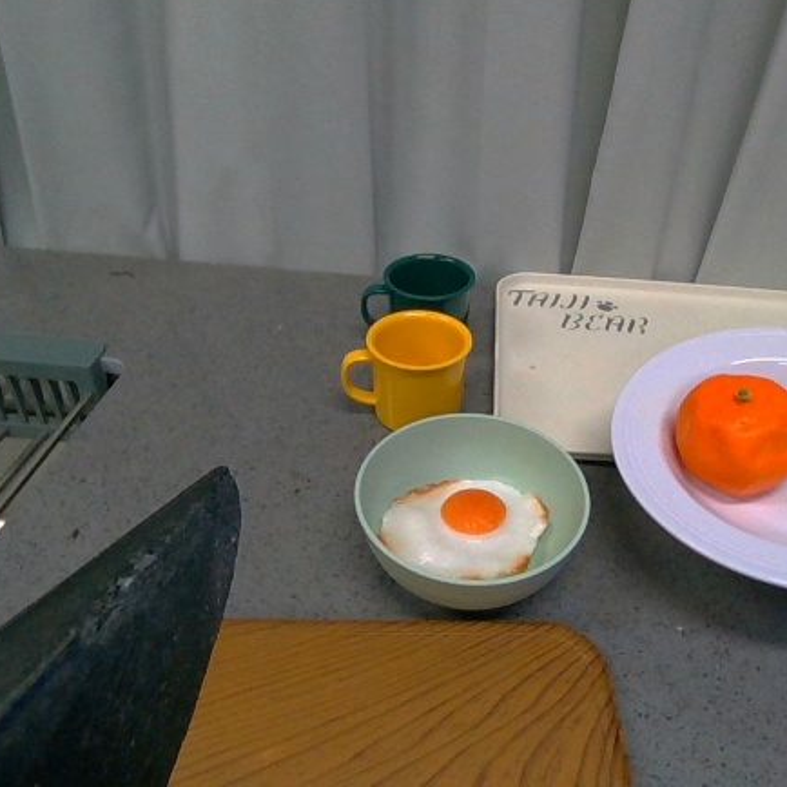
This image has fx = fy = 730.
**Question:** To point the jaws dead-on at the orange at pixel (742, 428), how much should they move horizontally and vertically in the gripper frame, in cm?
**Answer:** right 15 / down 18

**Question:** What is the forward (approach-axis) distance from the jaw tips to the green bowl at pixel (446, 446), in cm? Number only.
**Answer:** 30

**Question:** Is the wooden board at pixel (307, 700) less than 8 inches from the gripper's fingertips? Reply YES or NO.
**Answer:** NO

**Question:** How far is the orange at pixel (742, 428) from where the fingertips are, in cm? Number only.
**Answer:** 36

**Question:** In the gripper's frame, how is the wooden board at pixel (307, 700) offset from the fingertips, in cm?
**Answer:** left 9 / down 25 / forward 14

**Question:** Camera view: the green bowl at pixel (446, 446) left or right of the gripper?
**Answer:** left

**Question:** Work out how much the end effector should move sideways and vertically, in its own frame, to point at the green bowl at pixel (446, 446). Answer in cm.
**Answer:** left 2 / down 21

